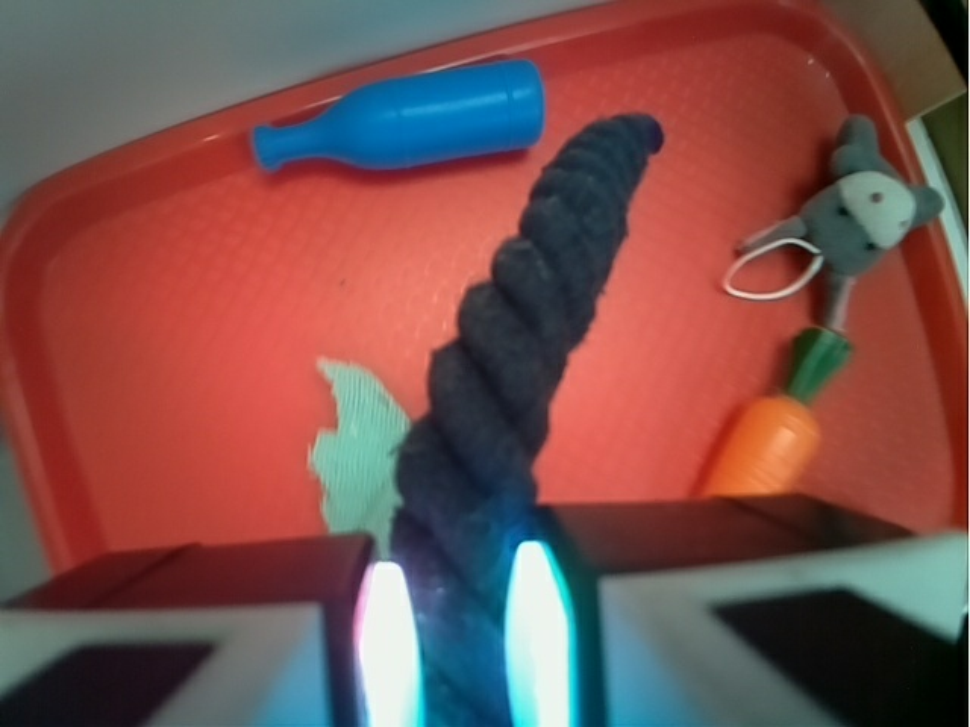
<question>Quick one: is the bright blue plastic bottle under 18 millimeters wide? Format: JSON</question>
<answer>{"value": false}</answer>
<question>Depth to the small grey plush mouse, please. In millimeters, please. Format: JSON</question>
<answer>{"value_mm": 180}</answer>
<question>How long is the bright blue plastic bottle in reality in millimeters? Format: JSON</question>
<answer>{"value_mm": 108}</answer>
